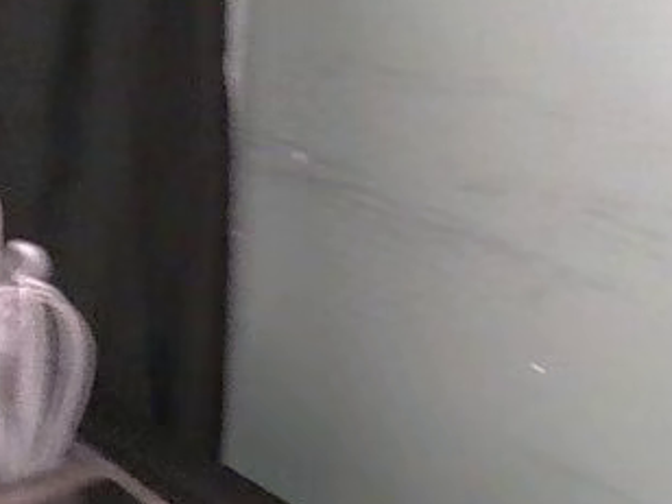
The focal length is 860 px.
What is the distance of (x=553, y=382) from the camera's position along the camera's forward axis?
0.813m

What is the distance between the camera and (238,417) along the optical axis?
1113mm

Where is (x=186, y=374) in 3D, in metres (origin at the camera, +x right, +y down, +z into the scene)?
(-0.186, 0.153, 1.062)

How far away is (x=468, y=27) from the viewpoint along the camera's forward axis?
31.82 inches

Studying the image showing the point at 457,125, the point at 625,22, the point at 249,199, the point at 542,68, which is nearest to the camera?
the point at 625,22

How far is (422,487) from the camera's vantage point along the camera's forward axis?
0.938 m

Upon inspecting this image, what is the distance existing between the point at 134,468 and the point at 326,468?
41.6cm

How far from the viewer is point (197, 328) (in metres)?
1.043

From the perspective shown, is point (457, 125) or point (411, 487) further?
point (411, 487)

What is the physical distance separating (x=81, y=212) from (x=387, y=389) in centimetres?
40.2

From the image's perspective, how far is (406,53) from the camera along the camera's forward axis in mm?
857

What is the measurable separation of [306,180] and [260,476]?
401 millimetres

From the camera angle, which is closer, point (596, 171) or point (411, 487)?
point (596, 171)

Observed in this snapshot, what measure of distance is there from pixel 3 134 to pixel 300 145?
0.317m

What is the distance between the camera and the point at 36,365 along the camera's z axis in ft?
1.113

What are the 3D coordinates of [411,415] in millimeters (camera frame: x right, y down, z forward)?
(82, 178, 929)

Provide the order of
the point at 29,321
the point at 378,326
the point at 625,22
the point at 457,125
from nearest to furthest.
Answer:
the point at 29,321, the point at 625,22, the point at 457,125, the point at 378,326

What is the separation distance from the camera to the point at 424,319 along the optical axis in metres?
0.896

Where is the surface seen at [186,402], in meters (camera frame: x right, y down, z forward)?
(-0.188, 0.190, 1.074)

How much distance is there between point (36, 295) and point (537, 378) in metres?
0.590

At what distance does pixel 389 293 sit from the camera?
921 mm

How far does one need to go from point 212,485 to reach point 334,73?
47.1cm
